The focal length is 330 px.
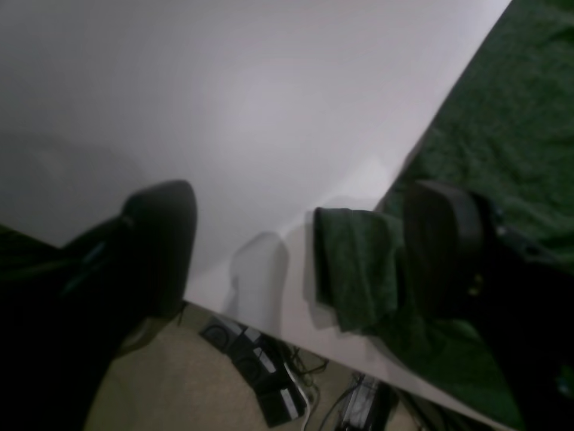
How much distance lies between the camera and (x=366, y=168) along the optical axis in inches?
8.55

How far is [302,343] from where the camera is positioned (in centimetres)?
20.6

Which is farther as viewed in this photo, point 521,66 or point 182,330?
point 182,330

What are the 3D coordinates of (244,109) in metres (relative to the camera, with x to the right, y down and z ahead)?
(-0.028, -0.071, 0.222)

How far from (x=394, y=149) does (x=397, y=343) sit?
126 mm

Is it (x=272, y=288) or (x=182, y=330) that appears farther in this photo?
(x=182, y=330)

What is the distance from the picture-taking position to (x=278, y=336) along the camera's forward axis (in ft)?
0.677

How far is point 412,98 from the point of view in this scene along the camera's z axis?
22.3cm

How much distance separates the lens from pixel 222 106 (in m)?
0.223

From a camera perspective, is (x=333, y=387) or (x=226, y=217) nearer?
(x=226, y=217)

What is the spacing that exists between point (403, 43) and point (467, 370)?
0.225m

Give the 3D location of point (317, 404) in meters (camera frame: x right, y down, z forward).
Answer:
(0.087, 0.527, 0.893)

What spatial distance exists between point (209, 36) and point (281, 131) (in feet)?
0.276

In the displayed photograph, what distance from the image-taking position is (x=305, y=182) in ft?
0.709

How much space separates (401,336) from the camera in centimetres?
19.6

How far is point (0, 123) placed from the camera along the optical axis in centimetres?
22.2

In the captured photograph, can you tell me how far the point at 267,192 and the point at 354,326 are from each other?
9.9 centimetres

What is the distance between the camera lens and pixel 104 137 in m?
0.220

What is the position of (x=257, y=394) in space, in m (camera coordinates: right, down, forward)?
(-0.079, 0.487, 0.882)

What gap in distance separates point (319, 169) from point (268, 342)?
782mm

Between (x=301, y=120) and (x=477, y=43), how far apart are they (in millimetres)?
141
